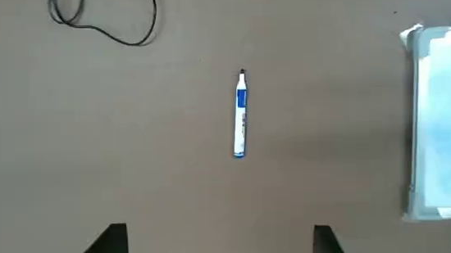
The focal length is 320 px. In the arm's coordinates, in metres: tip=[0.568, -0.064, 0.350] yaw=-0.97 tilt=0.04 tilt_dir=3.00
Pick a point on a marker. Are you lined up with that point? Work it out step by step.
Marker: at (239, 115)
Where the gripper would land: (243, 125)
Gap right in the picture: about -0.005 m
Gap up in the picture: about 0.016 m
Picture right, in the arm's axes = (cos(yaw), sin(yaw)) = (cos(-0.97), sin(-0.97)) = (0.565, -0.825)
Picture up, in the arm's axes = (-sin(yaw), cos(yaw)) = (0.825, 0.565)
Move = gap right * picture right + gap up * picture up = -0.005 * (0.565, -0.825) + 0.016 * (0.825, 0.565) = (0.010, 0.013) m
Goal = tip + move = (0.568, -0.064) + (0.010, 0.013) = (0.578, -0.051) m
Length of the move = sqrt(0.010^2 + 0.013^2) = 0.016 m
Lined up (within 0.02 m)? 0.016 < 0.02, so yes
